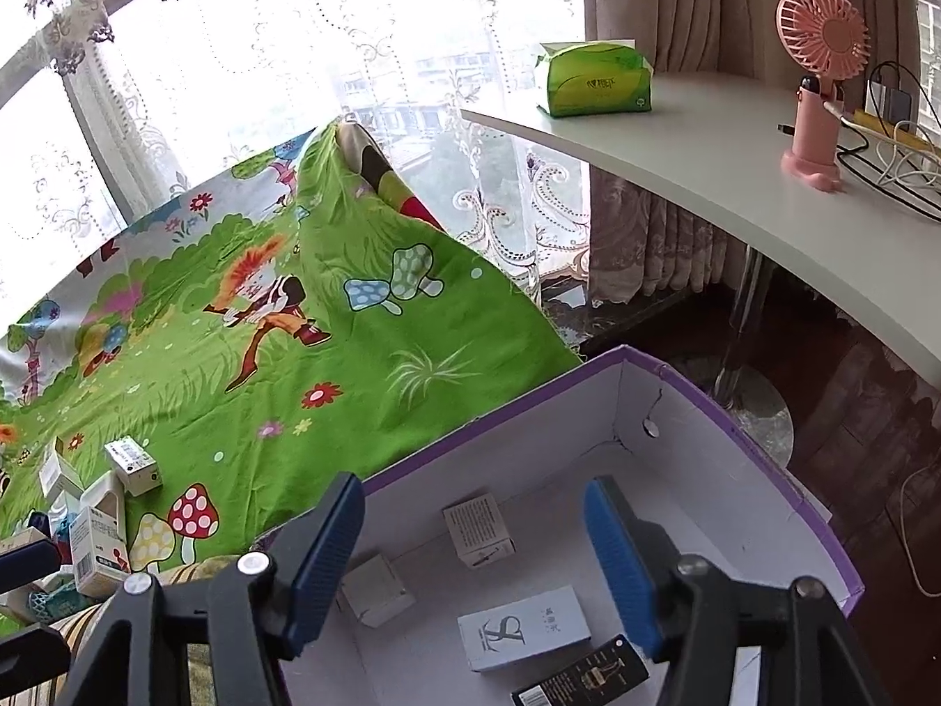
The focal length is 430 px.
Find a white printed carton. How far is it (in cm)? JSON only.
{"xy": [480, 530], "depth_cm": 29.5}
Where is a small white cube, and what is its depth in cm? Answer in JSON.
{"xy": [376, 589], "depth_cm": 27.9}
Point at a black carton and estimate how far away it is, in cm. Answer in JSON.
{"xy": [581, 686], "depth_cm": 20.5}
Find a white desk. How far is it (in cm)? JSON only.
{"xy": [749, 198], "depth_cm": 25.4}
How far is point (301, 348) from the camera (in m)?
0.376
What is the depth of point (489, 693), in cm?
23.9
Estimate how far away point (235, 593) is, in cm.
6.2
